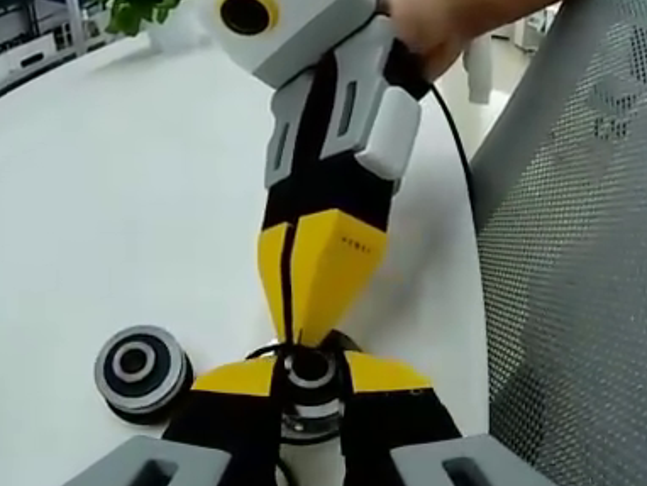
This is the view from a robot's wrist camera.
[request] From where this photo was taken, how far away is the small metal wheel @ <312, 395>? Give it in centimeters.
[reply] Roughly 12.5 cm from the viewpoint.
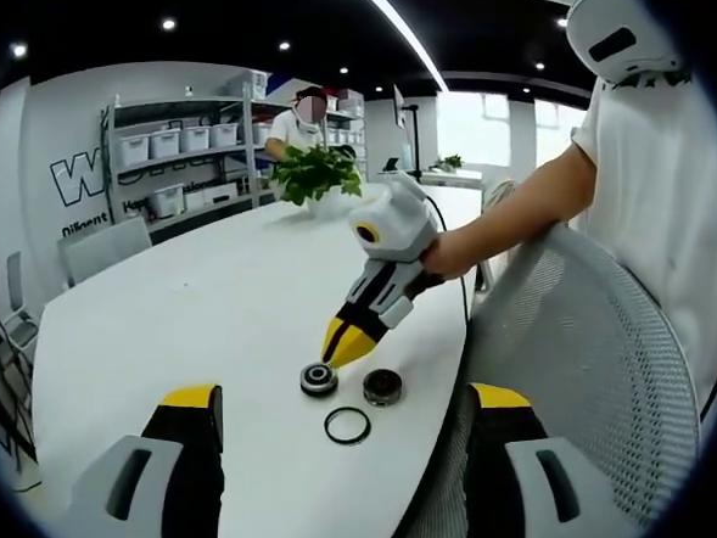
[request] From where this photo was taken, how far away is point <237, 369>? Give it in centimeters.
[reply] Roughly 29.7 cm from the viewpoint.
